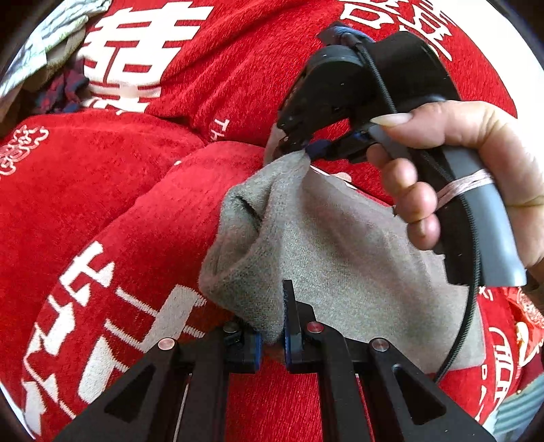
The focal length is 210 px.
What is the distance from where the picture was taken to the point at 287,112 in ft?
0.450

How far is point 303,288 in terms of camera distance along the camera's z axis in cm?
15.4

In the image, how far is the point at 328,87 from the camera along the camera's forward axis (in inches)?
3.97

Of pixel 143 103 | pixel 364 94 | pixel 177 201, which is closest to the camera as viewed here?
pixel 364 94

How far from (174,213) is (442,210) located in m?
0.208

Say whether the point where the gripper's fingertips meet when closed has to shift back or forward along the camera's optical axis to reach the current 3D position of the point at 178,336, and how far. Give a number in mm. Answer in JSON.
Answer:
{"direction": "back", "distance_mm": 20}

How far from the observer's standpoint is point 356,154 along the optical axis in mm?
182

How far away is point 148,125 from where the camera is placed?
28.9 centimetres

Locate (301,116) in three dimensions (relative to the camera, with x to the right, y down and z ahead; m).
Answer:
(0.020, -0.087, 0.140)

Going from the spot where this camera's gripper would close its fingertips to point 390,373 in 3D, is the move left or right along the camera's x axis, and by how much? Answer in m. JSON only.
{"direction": "right", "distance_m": 0.038}

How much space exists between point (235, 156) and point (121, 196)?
17.7 cm

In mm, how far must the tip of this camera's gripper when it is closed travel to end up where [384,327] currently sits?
109

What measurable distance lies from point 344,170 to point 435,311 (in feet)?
0.923

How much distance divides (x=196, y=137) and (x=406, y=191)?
0.384m

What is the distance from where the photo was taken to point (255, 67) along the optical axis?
0.268 m

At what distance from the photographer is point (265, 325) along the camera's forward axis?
80 mm

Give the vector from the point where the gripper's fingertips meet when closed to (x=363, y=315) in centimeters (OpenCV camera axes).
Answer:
(7.5, 3.4, 2.3)

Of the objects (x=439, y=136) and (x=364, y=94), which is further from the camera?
(x=364, y=94)

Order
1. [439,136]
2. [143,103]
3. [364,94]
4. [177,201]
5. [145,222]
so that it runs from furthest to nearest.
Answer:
[143,103] → [177,201] → [145,222] → [364,94] → [439,136]

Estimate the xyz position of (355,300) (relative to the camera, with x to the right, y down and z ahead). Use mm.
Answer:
(69, 57, 161)

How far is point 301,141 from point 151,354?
7.38 inches

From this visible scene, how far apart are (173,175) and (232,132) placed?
16.1 cm

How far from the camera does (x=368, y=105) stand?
0.102 meters

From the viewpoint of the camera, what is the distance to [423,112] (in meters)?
0.063

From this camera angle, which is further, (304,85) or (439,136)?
(304,85)

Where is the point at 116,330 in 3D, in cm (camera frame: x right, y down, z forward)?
(-10.3, 6.4, 9.7)
